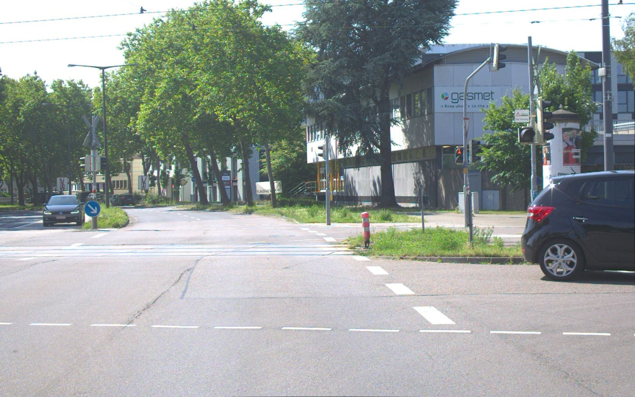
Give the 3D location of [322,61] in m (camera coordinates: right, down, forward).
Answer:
(0.44, -7.59, 64.98)

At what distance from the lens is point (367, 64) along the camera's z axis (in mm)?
72286

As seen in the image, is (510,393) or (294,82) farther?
(294,82)

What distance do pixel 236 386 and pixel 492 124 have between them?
59.6m

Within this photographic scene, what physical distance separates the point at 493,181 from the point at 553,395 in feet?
184

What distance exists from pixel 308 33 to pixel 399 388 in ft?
200

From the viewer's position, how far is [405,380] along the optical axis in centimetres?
871

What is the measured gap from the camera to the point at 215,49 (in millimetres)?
63182

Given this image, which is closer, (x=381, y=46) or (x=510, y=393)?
(x=510, y=393)

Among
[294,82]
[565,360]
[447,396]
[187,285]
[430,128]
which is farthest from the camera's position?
[430,128]

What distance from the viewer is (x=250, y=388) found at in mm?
8384

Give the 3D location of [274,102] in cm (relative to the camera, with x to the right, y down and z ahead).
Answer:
(-228, -508, 6261)

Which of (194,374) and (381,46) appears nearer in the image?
(194,374)

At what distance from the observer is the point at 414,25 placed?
6461 cm

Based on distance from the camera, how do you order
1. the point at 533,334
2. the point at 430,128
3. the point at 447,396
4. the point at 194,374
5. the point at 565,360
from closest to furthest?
the point at 447,396 → the point at 194,374 → the point at 565,360 → the point at 533,334 → the point at 430,128

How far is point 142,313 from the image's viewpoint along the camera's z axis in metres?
13.1

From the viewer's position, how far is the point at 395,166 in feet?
226

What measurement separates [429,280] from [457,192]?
49704mm

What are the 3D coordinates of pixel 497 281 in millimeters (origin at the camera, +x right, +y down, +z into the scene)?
(2673, 1274, 16652)

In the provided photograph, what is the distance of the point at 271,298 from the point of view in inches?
580

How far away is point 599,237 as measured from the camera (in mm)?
16184

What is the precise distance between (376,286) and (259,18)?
160 ft

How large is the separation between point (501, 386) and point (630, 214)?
836 centimetres
